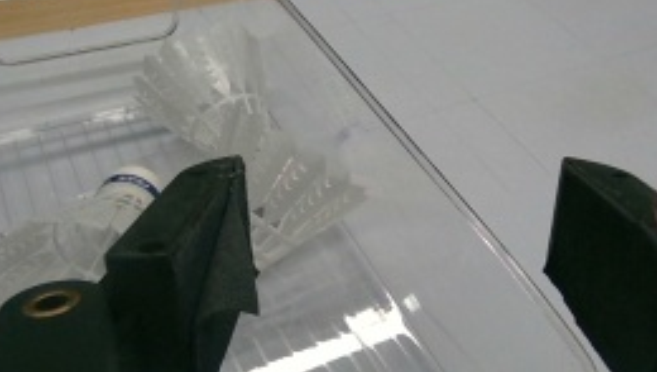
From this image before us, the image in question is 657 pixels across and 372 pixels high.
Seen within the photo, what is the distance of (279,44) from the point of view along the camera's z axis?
28.0 centimetres

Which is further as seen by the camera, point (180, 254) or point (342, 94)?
point (342, 94)

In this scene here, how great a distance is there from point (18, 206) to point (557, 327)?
23.3 centimetres

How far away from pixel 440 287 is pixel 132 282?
0.18m

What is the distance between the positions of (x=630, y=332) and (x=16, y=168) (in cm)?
27.6

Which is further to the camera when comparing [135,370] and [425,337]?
[425,337]

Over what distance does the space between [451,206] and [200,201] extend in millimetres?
100

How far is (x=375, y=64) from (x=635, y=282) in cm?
29.1

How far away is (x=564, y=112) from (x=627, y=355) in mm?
284

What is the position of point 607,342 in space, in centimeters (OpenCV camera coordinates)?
(4.7, 2.6, 8.6)

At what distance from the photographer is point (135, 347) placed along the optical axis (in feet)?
0.26

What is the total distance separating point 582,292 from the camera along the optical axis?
0.09m

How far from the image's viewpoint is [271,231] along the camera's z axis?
20.0 centimetres

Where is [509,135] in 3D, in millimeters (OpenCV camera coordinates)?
(106, -30, 318)

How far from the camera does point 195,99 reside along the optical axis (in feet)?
0.81

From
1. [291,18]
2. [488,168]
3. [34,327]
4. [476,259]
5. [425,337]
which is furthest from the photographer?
[488,168]

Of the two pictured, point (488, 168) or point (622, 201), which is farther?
point (488, 168)

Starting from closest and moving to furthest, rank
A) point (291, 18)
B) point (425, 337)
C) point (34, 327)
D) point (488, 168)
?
point (34, 327) < point (425, 337) < point (291, 18) < point (488, 168)

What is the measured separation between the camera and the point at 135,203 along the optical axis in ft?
0.73

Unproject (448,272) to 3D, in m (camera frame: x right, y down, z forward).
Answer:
(0.056, 0.040, 0.248)

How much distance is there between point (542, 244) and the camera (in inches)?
10.34

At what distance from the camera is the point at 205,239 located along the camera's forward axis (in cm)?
9.0

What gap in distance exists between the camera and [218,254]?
94 millimetres
